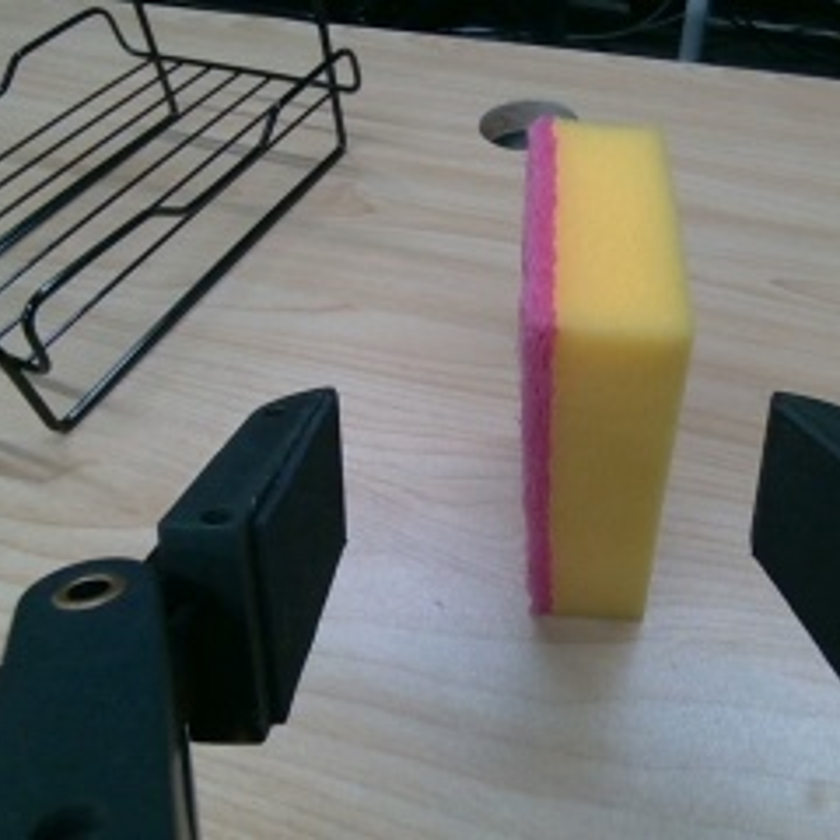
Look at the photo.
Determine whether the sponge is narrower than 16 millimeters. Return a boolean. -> false
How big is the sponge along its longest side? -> 123 millimeters
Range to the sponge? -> 130 millimeters
